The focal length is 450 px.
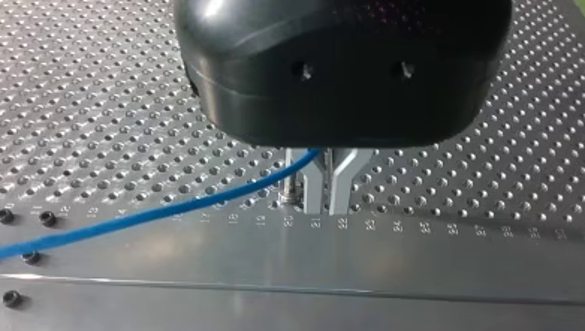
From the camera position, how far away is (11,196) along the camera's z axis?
33.1cm

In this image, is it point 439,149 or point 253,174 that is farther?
point 439,149

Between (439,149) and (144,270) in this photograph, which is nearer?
(144,270)

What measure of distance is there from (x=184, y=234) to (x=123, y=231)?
0.042m

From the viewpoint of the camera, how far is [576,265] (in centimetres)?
31.3

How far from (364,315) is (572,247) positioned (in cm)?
16.4

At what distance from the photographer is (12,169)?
350 millimetres

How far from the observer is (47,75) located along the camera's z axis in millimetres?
426

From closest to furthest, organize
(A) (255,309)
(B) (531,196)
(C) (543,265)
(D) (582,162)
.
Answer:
(A) (255,309), (C) (543,265), (B) (531,196), (D) (582,162)

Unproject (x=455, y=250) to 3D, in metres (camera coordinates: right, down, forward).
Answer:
(0.114, 0.060, 0.317)

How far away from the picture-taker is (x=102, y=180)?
346 mm

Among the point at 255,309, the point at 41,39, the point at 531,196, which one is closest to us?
the point at 255,309

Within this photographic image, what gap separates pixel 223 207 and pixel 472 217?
18.5cm

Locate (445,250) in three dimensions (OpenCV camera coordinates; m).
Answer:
(0.107, 0.060, 0.317)

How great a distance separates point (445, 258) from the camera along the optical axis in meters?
0.312

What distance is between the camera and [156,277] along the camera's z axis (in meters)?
0.292

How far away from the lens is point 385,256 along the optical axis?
0.312 metres

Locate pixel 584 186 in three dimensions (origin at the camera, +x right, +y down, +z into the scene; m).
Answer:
(0.233, 0.017, 0.364)

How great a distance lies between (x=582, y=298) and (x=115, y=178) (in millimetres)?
338

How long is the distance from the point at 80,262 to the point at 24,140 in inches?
5.32

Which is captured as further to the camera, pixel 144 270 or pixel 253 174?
pixel 253 174

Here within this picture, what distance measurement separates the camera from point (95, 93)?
0.412m

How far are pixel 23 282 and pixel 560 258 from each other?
14.15 inches
